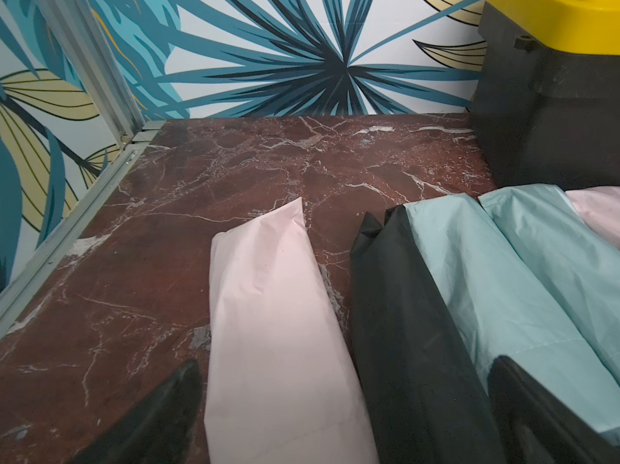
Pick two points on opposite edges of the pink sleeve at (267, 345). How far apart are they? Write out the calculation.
True size ~ 7.5 cm
Edge pixels: (210, 357), (340, 330)
Apparent size = sqrt((340 - 210)**2 + (357 - 330)**2) = 133 px
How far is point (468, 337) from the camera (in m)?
0.177
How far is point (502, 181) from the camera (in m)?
0.294
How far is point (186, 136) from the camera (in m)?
0.373
